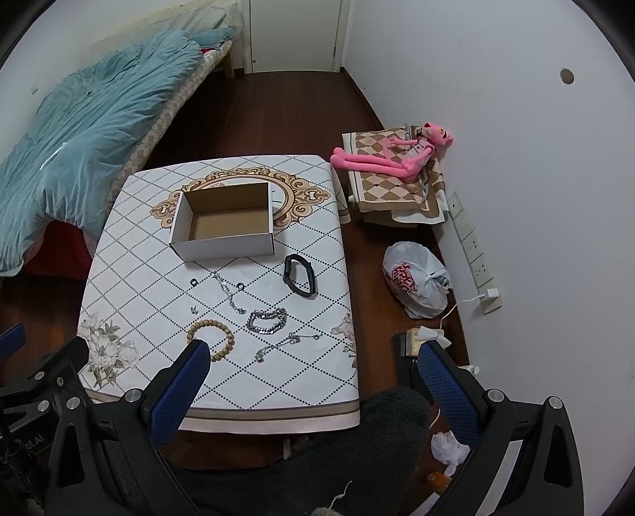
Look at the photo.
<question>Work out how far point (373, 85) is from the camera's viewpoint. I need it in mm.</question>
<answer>1404mm</answer>
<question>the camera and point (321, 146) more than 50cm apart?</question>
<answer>Yes</answer>
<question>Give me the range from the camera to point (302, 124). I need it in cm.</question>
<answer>145.7cm</answer>
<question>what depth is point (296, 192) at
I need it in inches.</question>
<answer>21.1in</answer>
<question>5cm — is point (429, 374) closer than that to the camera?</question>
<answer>No</answer>
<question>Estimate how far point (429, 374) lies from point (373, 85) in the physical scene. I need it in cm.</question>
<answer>184.9cm</answer>
